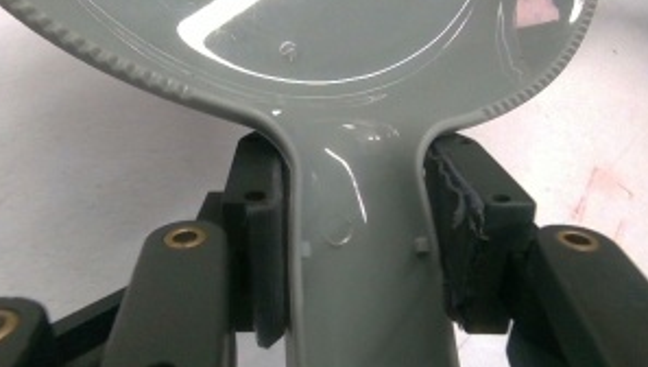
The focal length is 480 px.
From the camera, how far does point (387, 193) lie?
0.322ft

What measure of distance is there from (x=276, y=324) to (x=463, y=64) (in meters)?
0.088

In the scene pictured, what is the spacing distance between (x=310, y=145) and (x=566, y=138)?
202 mm

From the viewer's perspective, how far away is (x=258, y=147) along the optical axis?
0.101m

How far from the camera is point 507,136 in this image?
0.242m

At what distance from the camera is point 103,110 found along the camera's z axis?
186mm

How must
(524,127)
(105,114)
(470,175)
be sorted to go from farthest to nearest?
(524,127)
(105,114)
(470,175)

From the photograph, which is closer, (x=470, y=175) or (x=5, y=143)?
(x=470, y=175)

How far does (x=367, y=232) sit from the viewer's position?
9.4 centimetres

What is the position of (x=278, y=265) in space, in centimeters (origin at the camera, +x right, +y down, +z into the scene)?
(-0.8, 1.4, 8.3)

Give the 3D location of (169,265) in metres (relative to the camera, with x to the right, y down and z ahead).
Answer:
(-0.023, 0.012, 0.070)

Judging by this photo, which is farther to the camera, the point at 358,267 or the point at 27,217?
the point at 27,217

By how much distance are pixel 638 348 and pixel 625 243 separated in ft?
0.664

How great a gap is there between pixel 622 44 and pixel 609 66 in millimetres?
32

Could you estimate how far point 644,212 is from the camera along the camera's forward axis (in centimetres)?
24.2

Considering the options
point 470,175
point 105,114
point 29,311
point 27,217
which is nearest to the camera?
point 29,311

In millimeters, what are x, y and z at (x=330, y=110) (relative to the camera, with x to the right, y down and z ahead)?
(2, -17, 113)

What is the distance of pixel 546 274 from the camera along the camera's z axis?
0.073 metres

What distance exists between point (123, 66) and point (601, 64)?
0.303m

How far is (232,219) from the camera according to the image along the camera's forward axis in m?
0.081

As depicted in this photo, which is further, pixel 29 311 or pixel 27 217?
pixel 27 217

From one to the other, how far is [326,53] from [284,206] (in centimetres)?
5.2

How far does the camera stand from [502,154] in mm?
235
